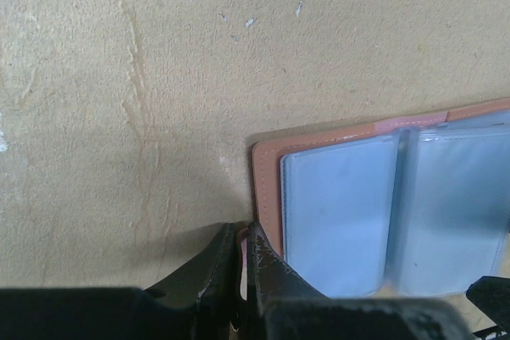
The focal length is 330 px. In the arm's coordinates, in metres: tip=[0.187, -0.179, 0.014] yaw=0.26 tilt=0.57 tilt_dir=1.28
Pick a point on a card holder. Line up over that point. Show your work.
Card holder: at (337, 187)
Going straight down, the gripper lands at: (239, 225)
Gap right in the image ≈ 0.045 m
Gap up in the image ≈ 0.016 m
Image right, in the arm's axes = (cos(yaw), sin(yaw)) = (cos(0.26), sin(0.26)) = (0.966, 0.257)
Image up, in the arm's axes = (-sin(yaw), cos(yaw)) = (-0.257, 0.966)
Move = gap right × image right + gap up × image up = 0.045 × (0.966, 0.257) + 0.016 × (-0.257, 0.966) = (0.039, 0.027) m
Goal = tip + move = (0.187, -0.179) + (0.039, 0.027) = (0.226, -0.152) m
Distance to move = √(0.039² + 0.027²) = 0.047 m
Lined up to begin with (within 0.02 m)? 0.047 ≥ 0.02, so no
